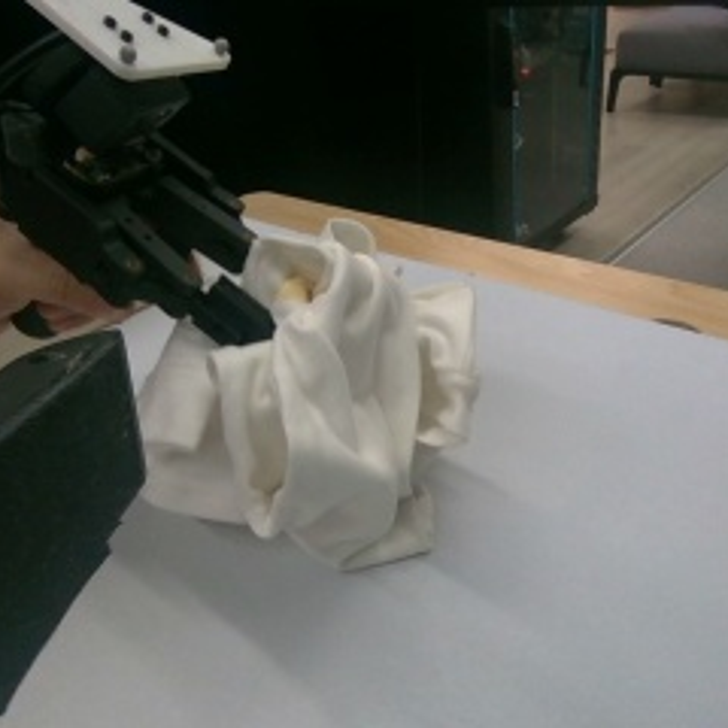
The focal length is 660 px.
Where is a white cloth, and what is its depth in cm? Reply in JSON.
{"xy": [298, 420], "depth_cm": 22.5}
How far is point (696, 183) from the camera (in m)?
2.55
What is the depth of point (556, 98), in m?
1.89
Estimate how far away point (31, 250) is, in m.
0.26
